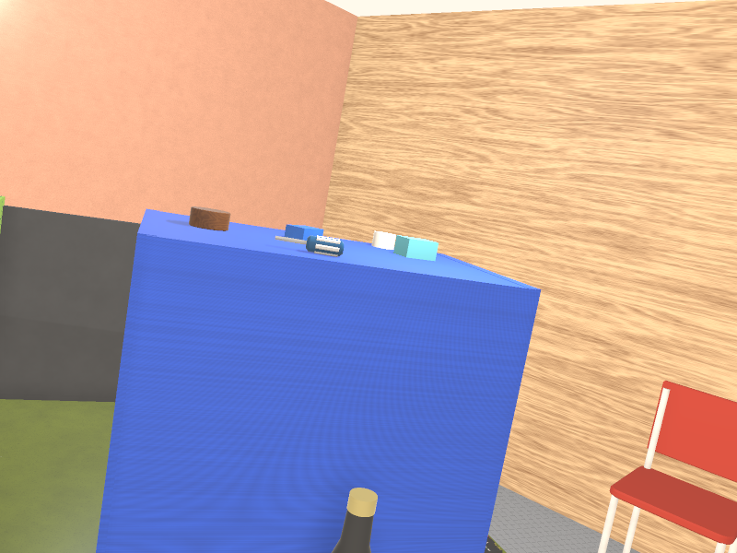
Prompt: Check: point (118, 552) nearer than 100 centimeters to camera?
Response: yes

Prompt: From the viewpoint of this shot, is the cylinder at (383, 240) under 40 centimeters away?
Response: no

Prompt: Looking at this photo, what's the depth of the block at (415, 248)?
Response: 84.9 centimeters

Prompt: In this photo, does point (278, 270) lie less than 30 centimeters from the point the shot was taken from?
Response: no

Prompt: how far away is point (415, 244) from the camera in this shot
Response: 84.8 centimeters

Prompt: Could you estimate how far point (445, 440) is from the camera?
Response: 73.9 centimeters

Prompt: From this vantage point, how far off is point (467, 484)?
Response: 75.9 centimeters

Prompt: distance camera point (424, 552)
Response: 75.8 centimeters

